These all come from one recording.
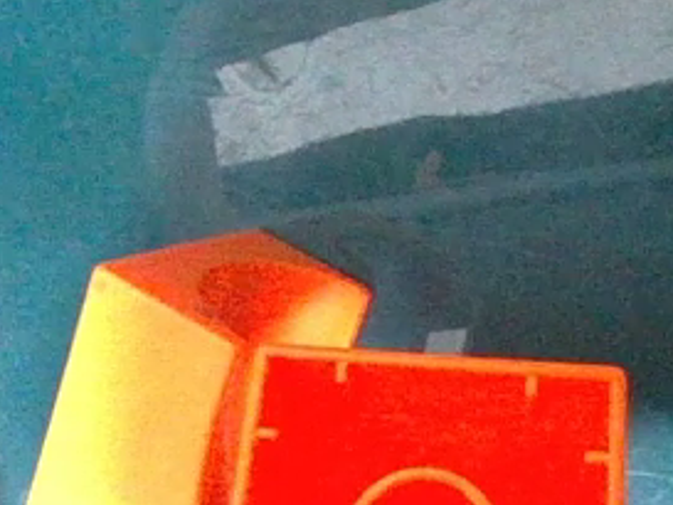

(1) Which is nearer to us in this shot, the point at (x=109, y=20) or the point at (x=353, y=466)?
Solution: the point at (x=353, y=466)
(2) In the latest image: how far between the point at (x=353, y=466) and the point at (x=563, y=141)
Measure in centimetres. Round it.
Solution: about 5 cm
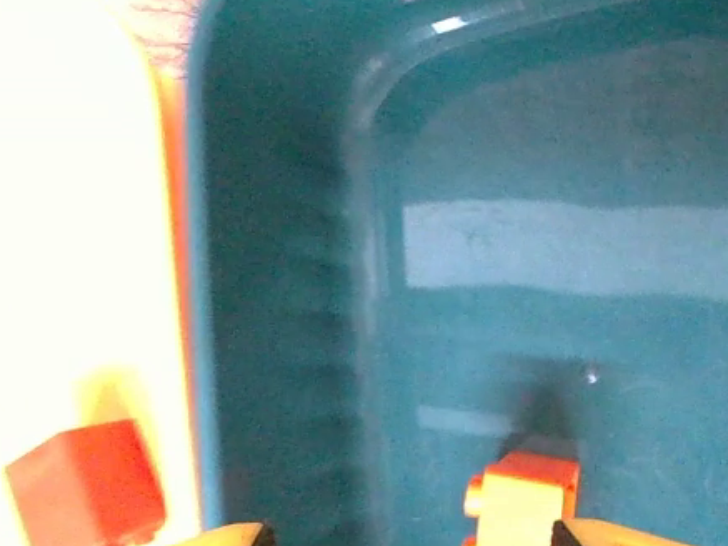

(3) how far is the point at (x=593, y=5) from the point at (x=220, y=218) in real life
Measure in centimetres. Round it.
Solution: about 12 cm
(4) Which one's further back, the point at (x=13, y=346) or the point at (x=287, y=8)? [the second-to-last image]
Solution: the point at (x=13, y=346)
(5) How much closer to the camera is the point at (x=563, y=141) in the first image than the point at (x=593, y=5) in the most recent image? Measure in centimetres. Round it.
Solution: 7 cm
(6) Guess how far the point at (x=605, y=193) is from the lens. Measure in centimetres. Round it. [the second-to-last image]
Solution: about 11 cm
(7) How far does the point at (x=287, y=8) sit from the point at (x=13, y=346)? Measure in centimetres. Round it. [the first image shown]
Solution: about 7 cm
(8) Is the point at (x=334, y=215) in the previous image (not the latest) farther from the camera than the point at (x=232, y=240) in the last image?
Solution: no
